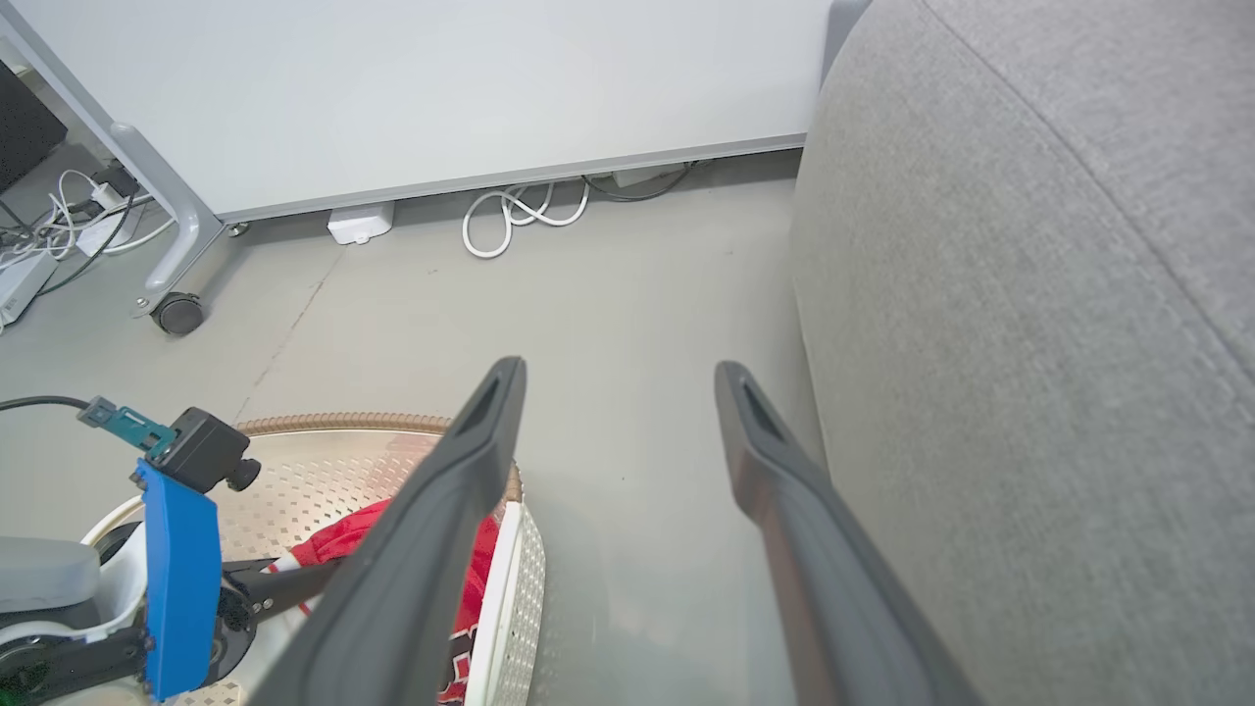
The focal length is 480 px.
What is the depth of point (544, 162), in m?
0.669
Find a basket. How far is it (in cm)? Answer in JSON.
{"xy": [342, 421], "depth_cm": 35.0}
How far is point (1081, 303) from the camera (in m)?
0.125
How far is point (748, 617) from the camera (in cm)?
37.3
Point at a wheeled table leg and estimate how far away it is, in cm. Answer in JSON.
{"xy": [181, 314], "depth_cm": 68.1}
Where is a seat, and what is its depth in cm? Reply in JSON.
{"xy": [1030, 342], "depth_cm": 13.6}
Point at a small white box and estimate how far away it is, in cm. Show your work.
Location: (360, 222)
Opposite edges: (329, 228), (391, 220)
Size in the image = √((391 − 329)² + (228 − 220)²) = 63 px
True size ≈ 9.8 cm
Depth = focal length × true size ÷ size in the image = 480 × 9.8 ÷ 63 = 74.7 cm
